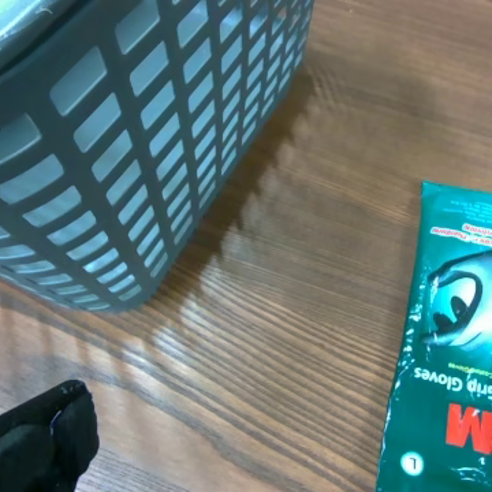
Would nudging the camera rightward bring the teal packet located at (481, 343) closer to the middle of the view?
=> yes
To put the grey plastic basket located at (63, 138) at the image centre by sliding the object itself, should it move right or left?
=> right
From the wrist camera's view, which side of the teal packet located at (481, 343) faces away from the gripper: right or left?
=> right
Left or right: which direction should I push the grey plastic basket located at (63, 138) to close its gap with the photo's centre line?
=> right
